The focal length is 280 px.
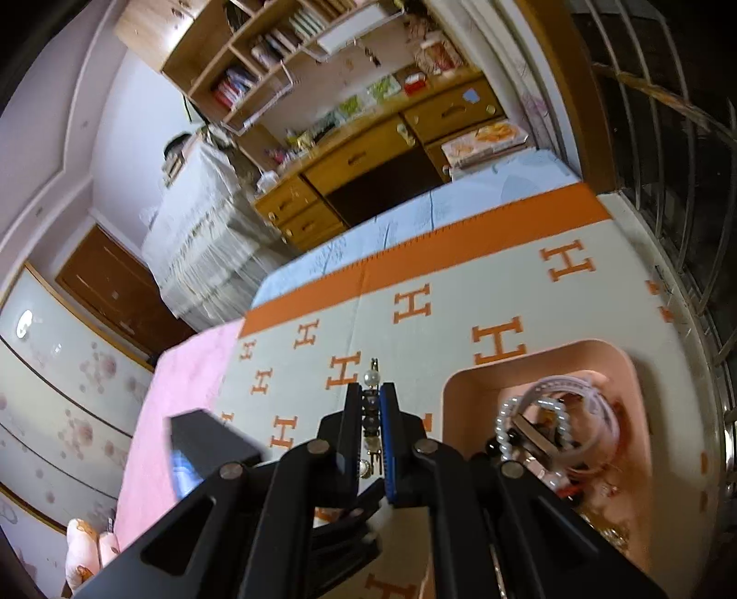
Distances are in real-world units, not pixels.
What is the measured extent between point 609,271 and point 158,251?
8.230 ft

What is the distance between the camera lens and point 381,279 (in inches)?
14.59

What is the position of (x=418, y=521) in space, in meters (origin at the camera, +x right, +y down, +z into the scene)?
(0.038, 0.158, 0.174)

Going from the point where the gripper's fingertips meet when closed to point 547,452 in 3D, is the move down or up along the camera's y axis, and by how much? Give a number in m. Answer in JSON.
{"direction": "down", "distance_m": 0.035}

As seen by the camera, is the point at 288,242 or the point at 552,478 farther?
the point at 288,242

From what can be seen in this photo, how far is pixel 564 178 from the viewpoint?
0.27 meters

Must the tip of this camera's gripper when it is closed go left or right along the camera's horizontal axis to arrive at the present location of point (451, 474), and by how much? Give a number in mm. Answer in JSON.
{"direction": "right", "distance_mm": 21}

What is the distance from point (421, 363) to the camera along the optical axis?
26.2 centimetres

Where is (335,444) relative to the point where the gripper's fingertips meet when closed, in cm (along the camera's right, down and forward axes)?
(-1.2, 0.4, -4.7)

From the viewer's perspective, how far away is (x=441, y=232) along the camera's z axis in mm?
352

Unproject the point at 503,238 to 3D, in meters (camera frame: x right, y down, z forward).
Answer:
(0.149, -0.088, 0.281)

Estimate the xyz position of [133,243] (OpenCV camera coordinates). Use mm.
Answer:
(-2767, -861, 2353)

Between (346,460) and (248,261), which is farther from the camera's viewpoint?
(248,261)

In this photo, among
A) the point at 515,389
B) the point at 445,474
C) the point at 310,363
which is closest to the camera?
the point at 445,474

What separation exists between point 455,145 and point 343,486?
0.90 meters

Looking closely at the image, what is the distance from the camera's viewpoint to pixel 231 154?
119.7 cm

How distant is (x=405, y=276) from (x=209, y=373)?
34.74 inches

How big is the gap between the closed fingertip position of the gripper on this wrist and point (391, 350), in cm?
16.6

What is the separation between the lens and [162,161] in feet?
4.47

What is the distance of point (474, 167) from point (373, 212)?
75.5 centimetres

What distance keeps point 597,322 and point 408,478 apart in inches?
8.01

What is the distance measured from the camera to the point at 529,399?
16.2cm

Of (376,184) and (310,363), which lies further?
(376,184)

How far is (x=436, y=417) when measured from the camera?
0.724 ft

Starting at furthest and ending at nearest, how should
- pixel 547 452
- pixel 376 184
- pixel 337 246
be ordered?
pixel 376 184 > pixel 337 246 > pixel 547 452

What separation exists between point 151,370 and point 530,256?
9.997ft

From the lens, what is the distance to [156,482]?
78.2 cm
